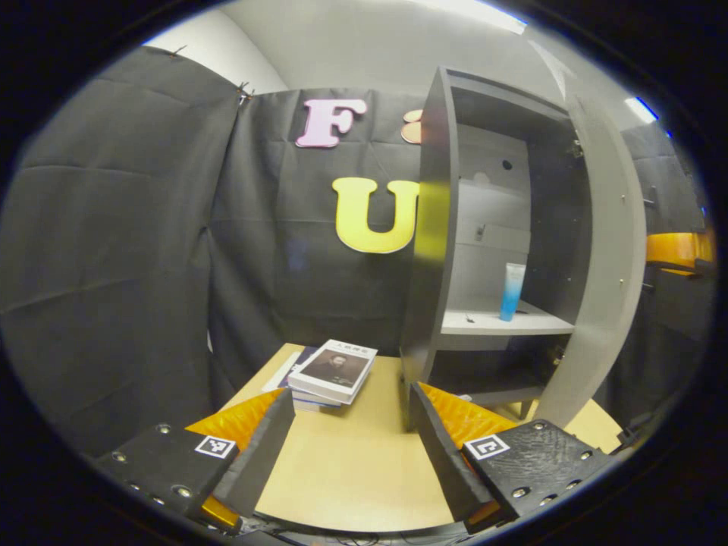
Out of pixel (554, 324) and the open cabinet at (497, 250), the one further from the camera is the open cabinet at (497, 250).
Between pixel (165, 264) and pixel (307, 312), the lens is nearest to pixel (165, 264).
Comparing pixel (372, 397) and pixel (409, 120), the more distant object is pixel (409, 120).
